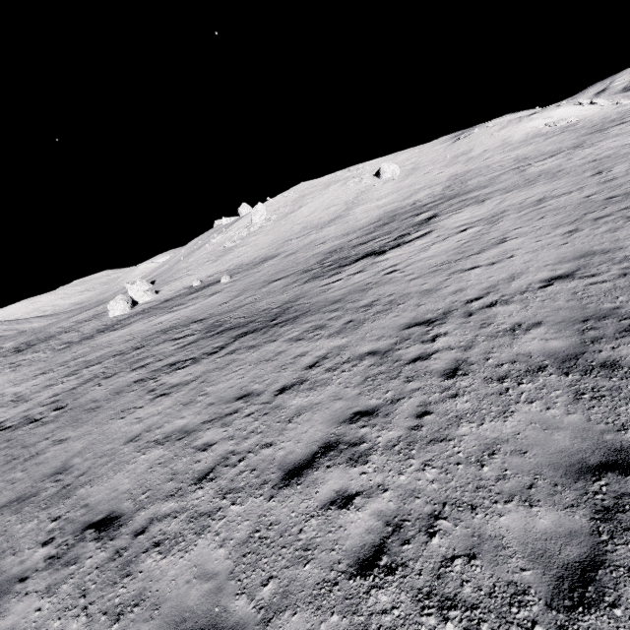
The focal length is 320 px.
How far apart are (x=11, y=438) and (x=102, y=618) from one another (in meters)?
13.1

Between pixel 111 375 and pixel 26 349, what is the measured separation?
1250 inches

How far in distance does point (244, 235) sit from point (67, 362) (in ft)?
115

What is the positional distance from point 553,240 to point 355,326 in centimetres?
821

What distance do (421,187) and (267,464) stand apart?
40665mm

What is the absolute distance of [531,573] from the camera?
3.41m

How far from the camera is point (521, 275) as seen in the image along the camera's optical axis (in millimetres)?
10188

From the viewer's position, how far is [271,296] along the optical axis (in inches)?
782

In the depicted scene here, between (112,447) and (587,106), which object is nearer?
(112,447)

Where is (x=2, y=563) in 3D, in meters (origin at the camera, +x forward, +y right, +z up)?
(6.58, -6.53, -5.19)

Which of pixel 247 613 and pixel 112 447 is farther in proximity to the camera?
pixel 112 447

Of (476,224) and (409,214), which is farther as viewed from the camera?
(409,214)

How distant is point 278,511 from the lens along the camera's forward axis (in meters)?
5.31

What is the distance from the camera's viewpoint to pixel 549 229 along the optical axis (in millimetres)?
13008

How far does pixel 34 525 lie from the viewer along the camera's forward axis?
738 centimetres

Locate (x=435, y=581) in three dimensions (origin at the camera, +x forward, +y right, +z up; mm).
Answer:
(3648, 1397, -3084)

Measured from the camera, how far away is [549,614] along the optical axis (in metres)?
3.07

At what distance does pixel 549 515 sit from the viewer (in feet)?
12.6

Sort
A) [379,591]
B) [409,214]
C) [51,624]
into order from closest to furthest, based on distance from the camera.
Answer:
[379,591], [51,624], [409,214]

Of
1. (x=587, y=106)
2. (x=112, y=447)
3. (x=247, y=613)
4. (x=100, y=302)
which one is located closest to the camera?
(x=247, y=613)

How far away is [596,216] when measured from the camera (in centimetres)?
1260

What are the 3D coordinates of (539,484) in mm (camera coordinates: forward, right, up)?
(4203, 3001, -2266)

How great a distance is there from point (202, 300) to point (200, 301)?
0.65 ft
